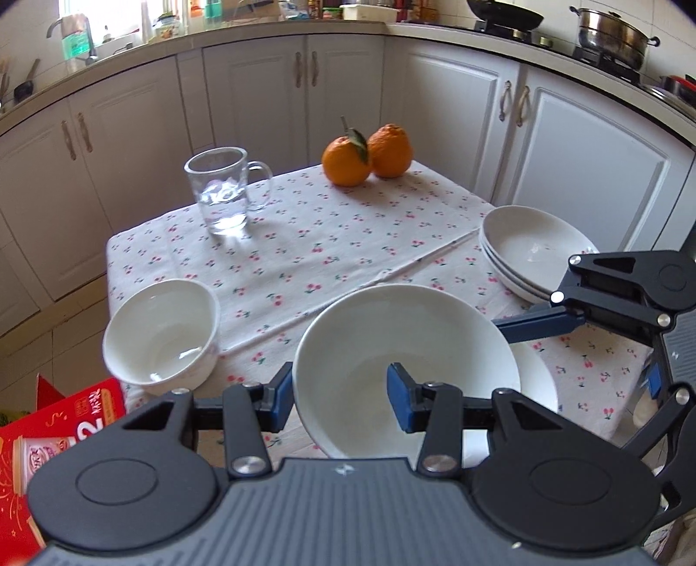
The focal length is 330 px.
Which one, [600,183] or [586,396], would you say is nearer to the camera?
[586,396]

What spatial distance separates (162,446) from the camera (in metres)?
0.058

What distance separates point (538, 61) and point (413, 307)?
3.039ft

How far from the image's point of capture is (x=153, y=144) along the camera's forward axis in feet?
2.751

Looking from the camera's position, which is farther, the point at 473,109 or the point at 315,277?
the point at 473,109

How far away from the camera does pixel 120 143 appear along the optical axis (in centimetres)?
75.7

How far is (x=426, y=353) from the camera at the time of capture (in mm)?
174

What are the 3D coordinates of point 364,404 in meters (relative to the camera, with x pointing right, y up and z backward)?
(0.010, -0.056, -0.157)

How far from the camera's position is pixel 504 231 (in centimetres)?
38.8

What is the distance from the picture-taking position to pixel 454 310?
16.6 cm

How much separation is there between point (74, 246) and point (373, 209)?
106.7 centimetres

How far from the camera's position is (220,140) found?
0.984 m

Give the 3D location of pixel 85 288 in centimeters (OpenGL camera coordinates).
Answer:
(-99.2, 1.5, -94.7)

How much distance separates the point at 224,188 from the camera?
353mm

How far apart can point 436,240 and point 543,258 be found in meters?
0.151

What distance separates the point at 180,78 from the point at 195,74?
4.9 centimetres

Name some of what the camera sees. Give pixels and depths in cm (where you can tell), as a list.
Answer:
- white bowl [406, 344]: 17.5 cm
- glass mug [223, 191]
- cherry-print tablecloth [326, 244]: 38.7 cm

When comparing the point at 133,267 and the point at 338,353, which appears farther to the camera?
the point at 133,267
